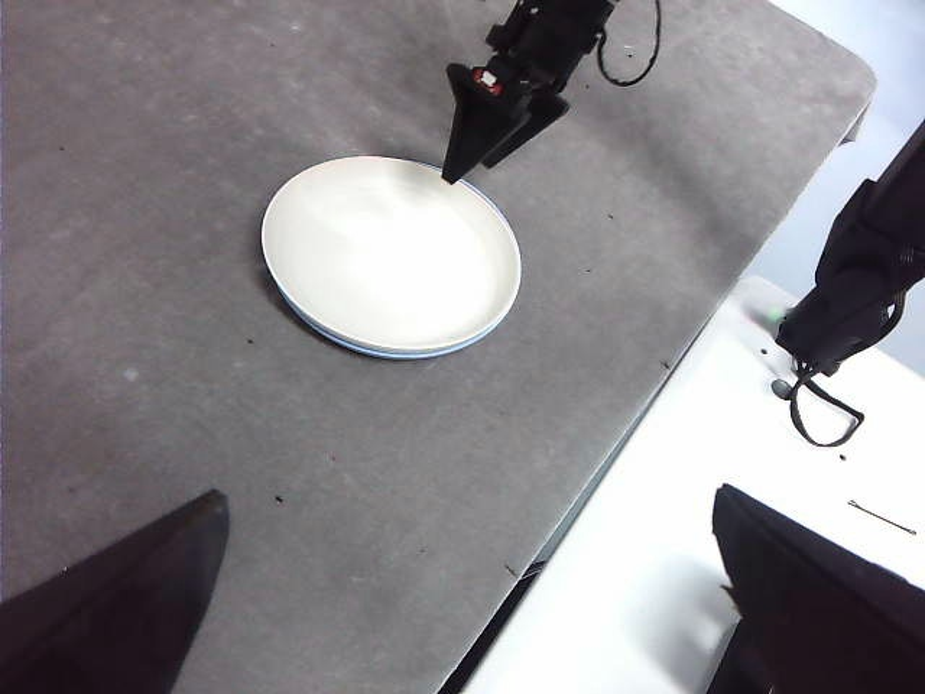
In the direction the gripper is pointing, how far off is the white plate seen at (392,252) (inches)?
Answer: ~16.7 inches
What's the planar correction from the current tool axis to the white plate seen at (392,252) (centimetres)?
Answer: left 6.7 centimetres; down 4.3 centimetres
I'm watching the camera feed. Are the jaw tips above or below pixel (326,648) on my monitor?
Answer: above
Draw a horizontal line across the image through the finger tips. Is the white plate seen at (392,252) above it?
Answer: yes
